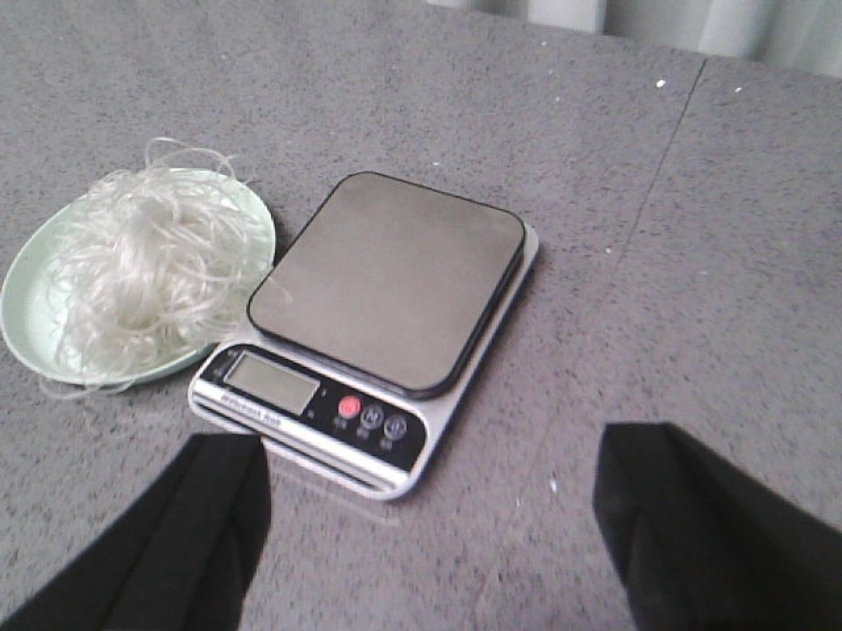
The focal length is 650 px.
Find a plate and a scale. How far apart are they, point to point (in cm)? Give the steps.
Plate: at (30, 316), depth ≈ 43.5 cm
Scale: at (355, 351), depth ≈ 36.5 cm
Difference across the image ≈ 22.3 cm
Depth difference = 43.5 - 36.5 = 7.0 cm
Straight-line distance = sqrt(difference across the image^2 + depth difference^2) = sqrt(22.3^2 + 7.0^2) = 23.4 cm
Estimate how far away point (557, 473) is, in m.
0.35
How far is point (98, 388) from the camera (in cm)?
40.2
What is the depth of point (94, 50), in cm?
64.4
